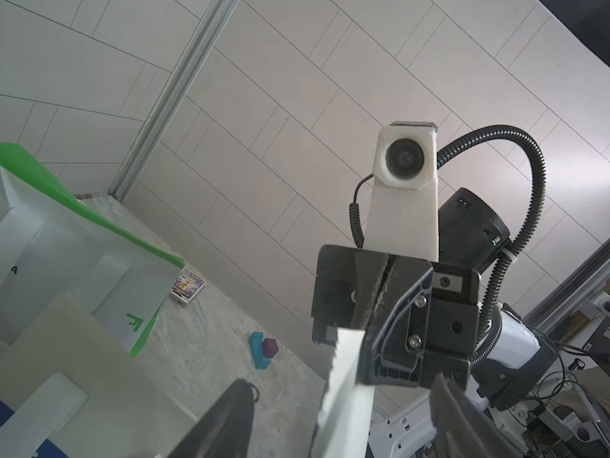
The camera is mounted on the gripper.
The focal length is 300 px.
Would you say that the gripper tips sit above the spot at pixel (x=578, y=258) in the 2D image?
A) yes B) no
B) no
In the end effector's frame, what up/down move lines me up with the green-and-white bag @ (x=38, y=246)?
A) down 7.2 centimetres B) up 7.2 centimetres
A) down 7.2 centimetres
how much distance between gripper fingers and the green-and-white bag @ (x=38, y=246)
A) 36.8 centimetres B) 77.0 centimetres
A) 36.8 centimetres
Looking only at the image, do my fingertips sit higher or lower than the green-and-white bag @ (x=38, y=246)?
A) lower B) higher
A) lower
